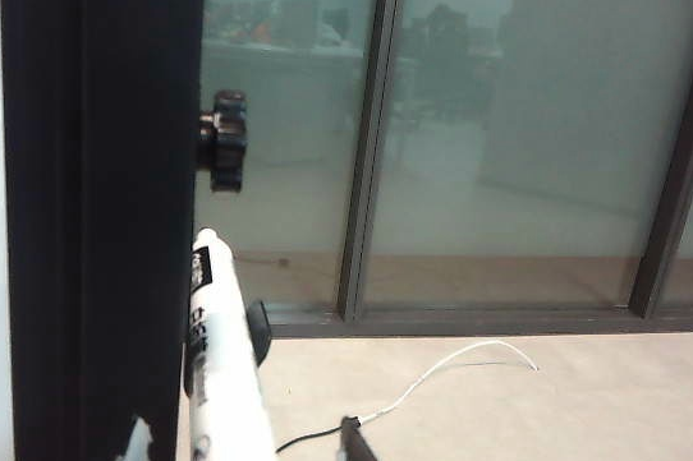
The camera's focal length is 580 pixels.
1. What is the full left/right, up/down, forward/back move of the jaws toward the black knob? Use a full sentence.
You'd move 0.7 cm to the left, 3.1 cm up and 4.4 cm forward.
2. How far forward must the end effector still travel before its fingertips draw level with the marker pen? Tell me briefly.
0.9 cm or so.
3. If I wanted my jaws lined up with the marker pen, how far would I slide sideways? Tell me briefly.
I'd say 0.5 cm to the left.
